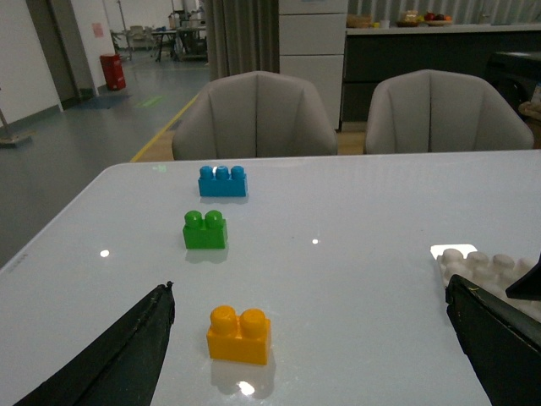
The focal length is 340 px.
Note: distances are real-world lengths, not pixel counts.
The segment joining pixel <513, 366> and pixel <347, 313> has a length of 0.365 m.
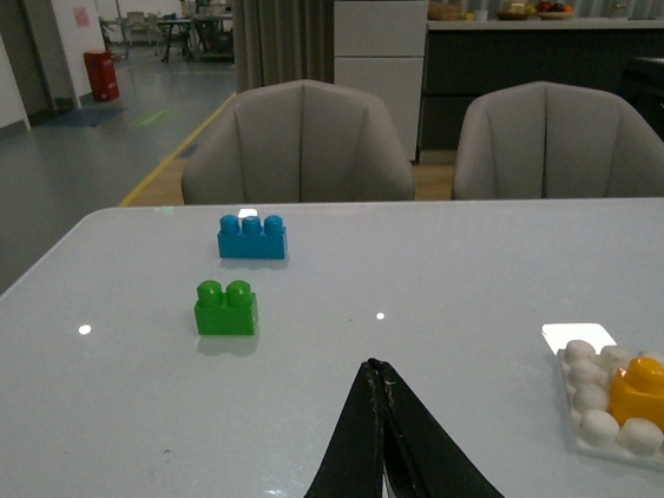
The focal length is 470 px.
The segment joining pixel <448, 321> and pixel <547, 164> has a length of 0.664 m.
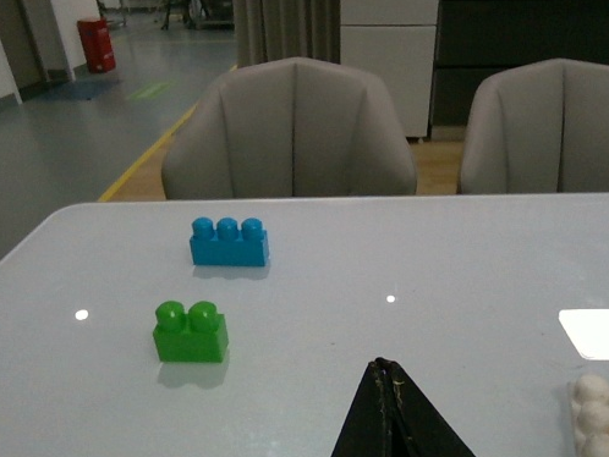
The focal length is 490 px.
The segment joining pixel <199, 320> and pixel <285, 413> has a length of 0.119 m.
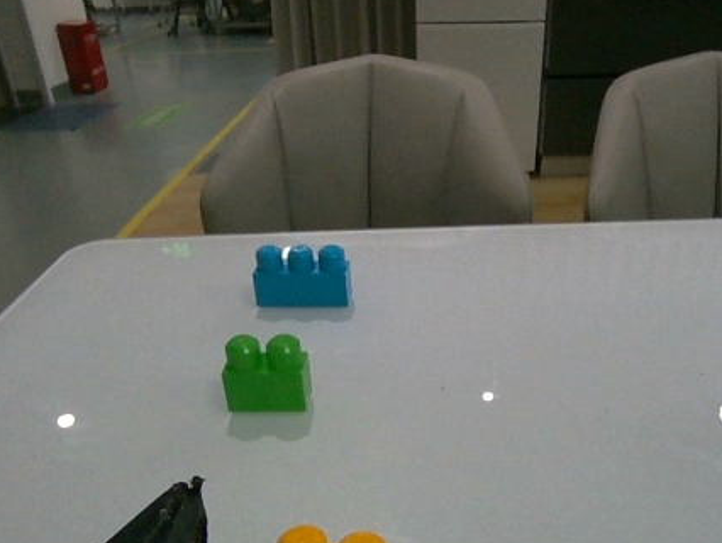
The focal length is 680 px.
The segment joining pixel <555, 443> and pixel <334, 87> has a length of 0.725 m.
